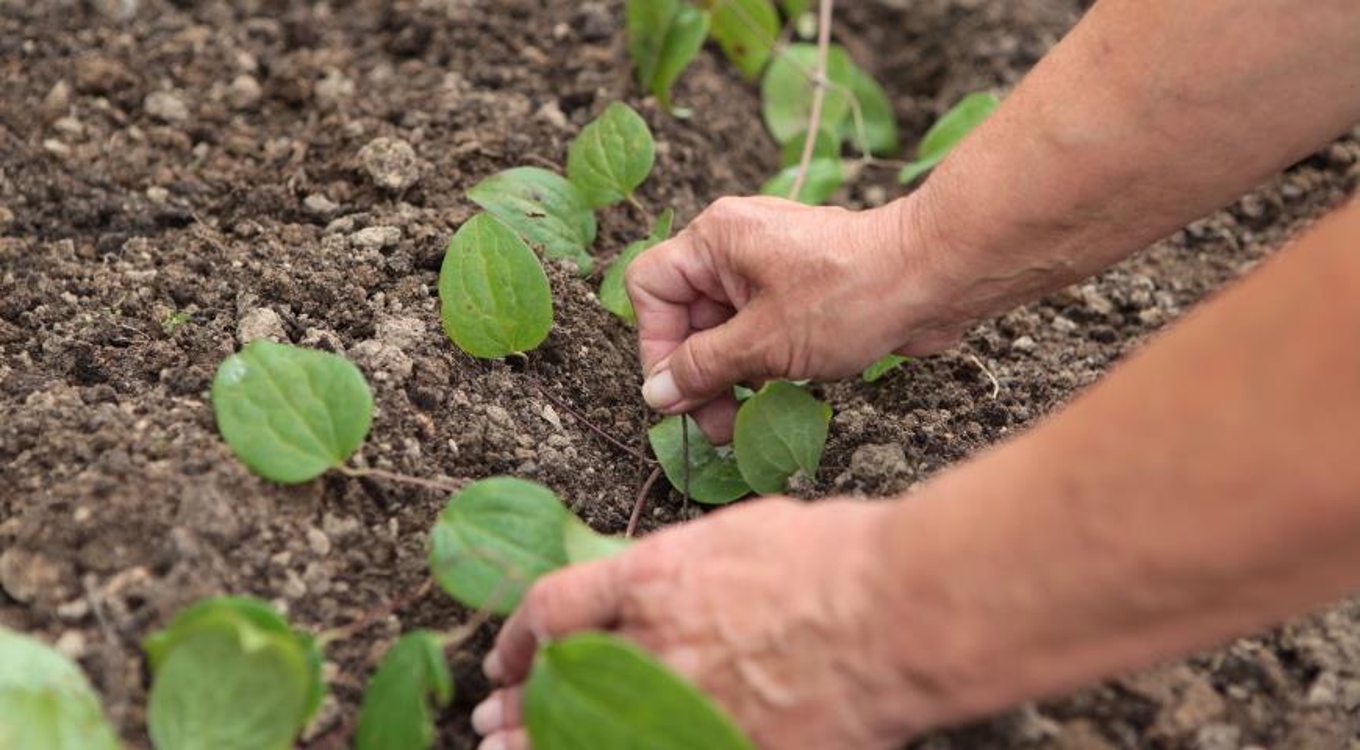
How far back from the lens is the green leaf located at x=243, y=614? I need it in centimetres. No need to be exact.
approx. 73 centimeters

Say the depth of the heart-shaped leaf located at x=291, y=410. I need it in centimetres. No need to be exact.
approx. 80 centimeters

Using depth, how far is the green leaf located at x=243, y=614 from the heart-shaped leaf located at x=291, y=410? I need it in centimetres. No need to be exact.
approx. 9 centimeters

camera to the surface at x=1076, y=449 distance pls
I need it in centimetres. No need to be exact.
approx. 63 centimeters

